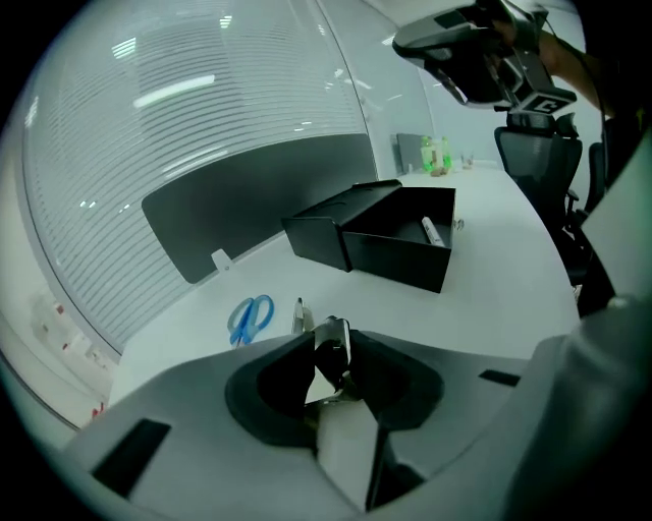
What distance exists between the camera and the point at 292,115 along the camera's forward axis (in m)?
0.39

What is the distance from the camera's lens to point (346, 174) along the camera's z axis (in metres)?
0.54

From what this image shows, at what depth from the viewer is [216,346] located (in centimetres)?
16.0

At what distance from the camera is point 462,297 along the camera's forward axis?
126 millimetres

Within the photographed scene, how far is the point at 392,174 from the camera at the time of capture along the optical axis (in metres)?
0.79

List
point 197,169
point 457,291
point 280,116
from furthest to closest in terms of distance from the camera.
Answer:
point 280,116 → point 197,169 → point 457,291

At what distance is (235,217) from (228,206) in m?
0.03

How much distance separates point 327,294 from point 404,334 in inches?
4.03

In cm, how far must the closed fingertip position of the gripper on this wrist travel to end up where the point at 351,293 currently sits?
7.6

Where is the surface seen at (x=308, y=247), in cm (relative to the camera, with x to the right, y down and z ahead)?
(-3.4, -1.5, 25.9)

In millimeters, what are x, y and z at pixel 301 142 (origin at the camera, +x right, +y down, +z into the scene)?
(-81, -344, 397)

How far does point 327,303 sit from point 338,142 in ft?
1.83

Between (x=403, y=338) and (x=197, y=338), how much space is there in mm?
283

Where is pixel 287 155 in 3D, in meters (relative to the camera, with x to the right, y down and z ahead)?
(-0.115, -0.291, 0.385)

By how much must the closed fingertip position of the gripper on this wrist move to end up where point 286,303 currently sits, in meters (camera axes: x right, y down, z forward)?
(-0.064, 0.010, 0.089)

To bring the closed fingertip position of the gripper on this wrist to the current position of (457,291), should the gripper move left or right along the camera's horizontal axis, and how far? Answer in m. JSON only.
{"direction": "right", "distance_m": 0.131}

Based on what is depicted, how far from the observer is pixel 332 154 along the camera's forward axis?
0.48m

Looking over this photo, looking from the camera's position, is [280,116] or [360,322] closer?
[360,322]

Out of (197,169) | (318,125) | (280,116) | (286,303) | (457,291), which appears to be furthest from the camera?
(318,125)

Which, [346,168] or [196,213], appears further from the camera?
[346,168]

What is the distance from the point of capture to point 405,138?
757mm

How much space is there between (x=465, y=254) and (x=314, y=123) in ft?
1.94

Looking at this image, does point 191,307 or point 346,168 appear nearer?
point 191,307

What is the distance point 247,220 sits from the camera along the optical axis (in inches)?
14.40

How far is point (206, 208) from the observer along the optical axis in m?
0.29

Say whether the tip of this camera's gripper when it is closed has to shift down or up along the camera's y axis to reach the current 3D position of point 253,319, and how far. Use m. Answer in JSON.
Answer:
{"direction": "down", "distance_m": 0.029}

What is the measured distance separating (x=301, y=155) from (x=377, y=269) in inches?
16.45
